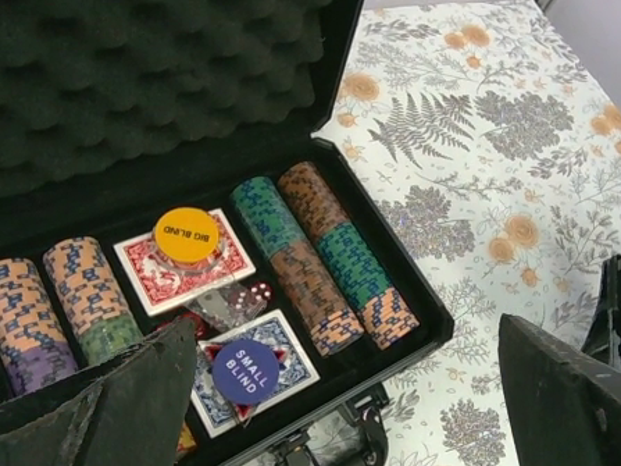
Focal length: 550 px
The yellow BIG BLIND button, left or right of the fingertips, and how much? Reply in plain English.
I'd say 128 millimeters left.
how far in front of the tool tip is the yellow BIG BLIND button, along the approach
Reply in plain English.
211 millimeters forward.
The gripper needs to line up with the case at <102, 77>; what side-to-side move does that take? Reply in plain English.
153 millimeters left to line up with the case at <102, 77>.
How much farther forward along the approach axis is the case at <102, 77> than the fingertips? Reply in plain English.
Roughly 225 millimeters.
